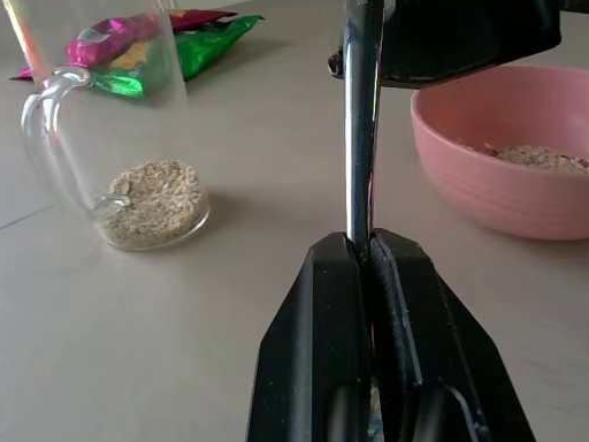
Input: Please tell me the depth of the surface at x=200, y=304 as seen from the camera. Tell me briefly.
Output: Maybe 0.197 m.
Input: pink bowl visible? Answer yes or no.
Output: Yes.
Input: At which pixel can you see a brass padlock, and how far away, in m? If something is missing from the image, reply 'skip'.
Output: skip
